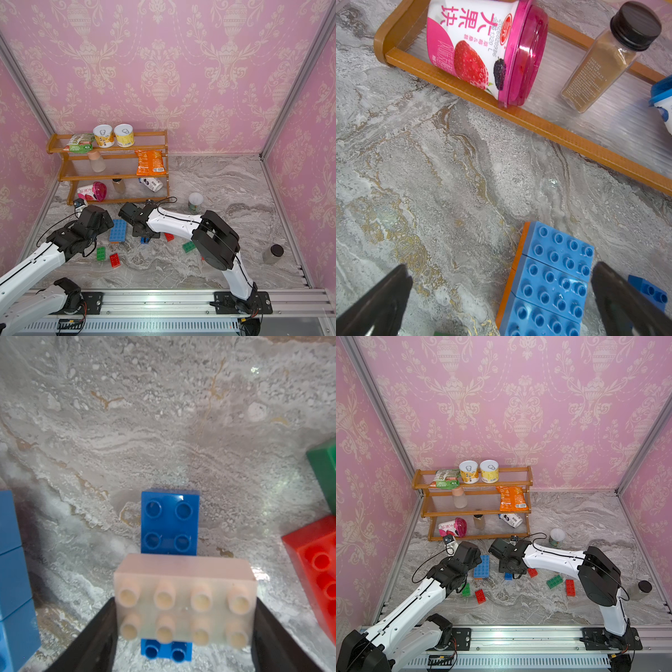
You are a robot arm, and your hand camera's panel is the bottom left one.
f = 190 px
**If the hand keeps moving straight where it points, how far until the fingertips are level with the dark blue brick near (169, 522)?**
The dark blue brick near (169, 522): 24 millimetres.

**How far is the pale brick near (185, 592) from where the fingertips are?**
18 millimetres, roughly.

